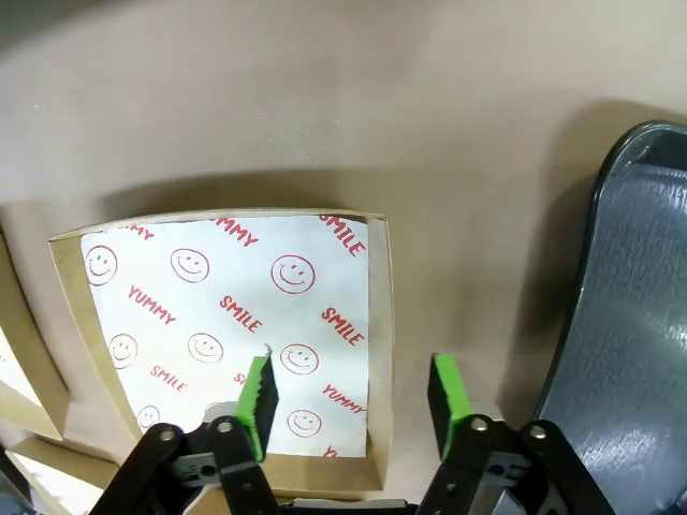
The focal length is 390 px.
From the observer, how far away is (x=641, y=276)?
14.0cm

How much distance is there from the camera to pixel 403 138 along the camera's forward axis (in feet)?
0.42

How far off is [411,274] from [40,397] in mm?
228

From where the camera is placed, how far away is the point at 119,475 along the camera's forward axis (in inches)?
2.83

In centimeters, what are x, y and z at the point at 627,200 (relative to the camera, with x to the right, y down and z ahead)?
(11.4, -2.7, 12.6)

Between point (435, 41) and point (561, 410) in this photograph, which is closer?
point (435, 41)

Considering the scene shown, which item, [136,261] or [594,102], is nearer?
[594,102]

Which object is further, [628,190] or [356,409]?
[356,409]

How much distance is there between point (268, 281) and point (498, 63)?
0.398 feet

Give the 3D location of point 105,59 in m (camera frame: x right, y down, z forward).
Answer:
(-0.096, -0.083, 0.119)

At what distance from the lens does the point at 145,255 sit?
0.15 metres

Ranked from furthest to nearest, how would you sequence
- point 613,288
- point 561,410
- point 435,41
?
point 561,410
point 613,288
point 435,41

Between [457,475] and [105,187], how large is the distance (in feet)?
0.54

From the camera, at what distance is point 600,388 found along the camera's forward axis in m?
0.17

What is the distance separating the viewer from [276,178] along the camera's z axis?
0.455 feet

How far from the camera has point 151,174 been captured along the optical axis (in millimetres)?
140

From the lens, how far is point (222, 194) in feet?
0.47

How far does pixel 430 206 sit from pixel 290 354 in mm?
91

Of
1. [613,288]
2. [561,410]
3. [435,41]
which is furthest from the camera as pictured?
[561,410]

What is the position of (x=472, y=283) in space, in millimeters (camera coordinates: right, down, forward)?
(52, 7, 152)

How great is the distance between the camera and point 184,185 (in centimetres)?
14.2

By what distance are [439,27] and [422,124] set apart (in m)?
0.04

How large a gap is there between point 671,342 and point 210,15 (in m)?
0.26
